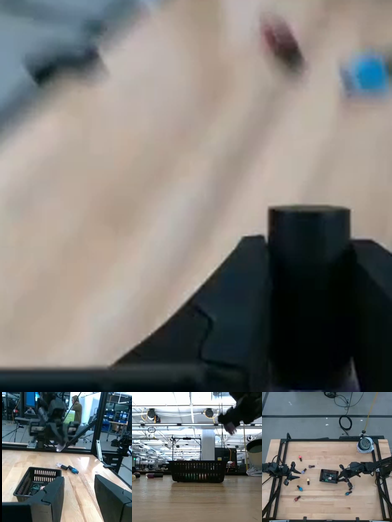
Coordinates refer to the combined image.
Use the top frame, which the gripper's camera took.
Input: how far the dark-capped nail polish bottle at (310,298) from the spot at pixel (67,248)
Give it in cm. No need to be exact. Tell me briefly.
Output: Looks like 25 cm.
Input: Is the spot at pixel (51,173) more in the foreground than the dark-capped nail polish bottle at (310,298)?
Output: No.
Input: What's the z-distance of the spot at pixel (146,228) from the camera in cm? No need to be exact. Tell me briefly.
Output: Maybe 33 cm.
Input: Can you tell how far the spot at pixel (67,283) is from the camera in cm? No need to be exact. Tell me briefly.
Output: That's 31 cm.
